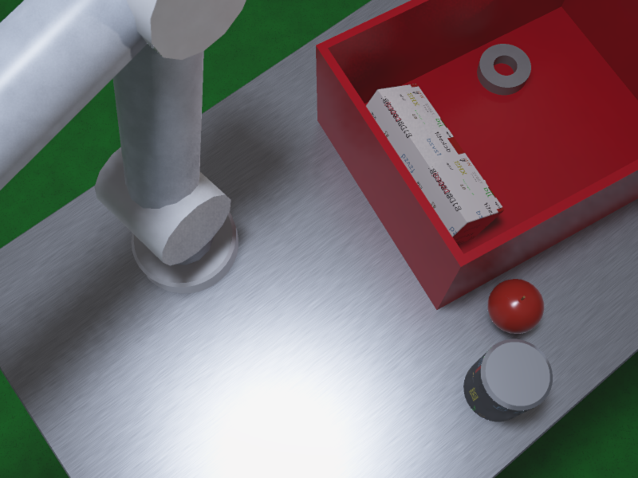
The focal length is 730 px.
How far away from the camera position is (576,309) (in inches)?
34.95

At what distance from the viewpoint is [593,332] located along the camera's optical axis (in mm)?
878

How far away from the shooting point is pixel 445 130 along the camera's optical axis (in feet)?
2.964

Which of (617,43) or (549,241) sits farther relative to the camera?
(617,43)

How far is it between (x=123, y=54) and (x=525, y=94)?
0.645 m

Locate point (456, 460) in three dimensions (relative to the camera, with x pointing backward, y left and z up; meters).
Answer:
(-0.828, -0.156, -0.251)

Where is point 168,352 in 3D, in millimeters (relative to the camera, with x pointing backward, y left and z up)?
(-874, 180, -136)

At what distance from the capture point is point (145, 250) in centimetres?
88.2

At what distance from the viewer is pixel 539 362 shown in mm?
755

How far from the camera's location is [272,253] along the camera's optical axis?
916 millimetres

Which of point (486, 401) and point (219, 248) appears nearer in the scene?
point (486, 401)

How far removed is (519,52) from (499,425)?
1.622ft

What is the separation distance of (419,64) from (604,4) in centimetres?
25.1

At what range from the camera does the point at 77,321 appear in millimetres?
888

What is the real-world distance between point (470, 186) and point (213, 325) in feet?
1.148

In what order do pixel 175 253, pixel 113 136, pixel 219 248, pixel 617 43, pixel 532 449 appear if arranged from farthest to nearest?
pixel 113 136
pixel 532 449
pixel 617 43
pixel 219 248
pixel 175 253

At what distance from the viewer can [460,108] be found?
98.2 centimetres
